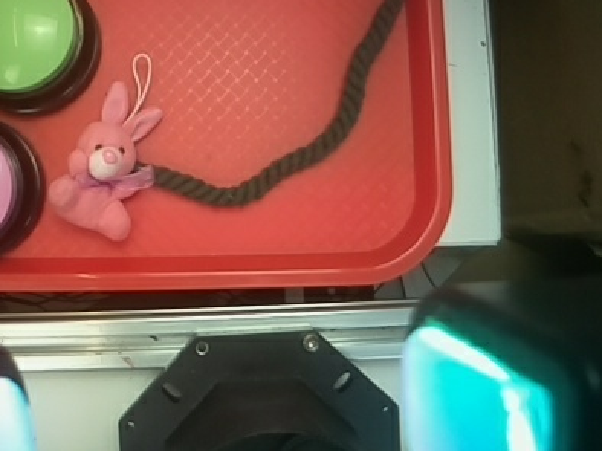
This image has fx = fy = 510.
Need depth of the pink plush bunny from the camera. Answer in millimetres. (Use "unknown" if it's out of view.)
269
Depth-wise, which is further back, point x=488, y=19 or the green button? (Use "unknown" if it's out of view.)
point x=488, y=19
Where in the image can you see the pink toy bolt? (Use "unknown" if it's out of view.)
unknown
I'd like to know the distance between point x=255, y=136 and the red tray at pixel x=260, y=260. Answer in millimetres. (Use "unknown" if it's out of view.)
76
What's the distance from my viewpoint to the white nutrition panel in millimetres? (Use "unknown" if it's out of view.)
unknown
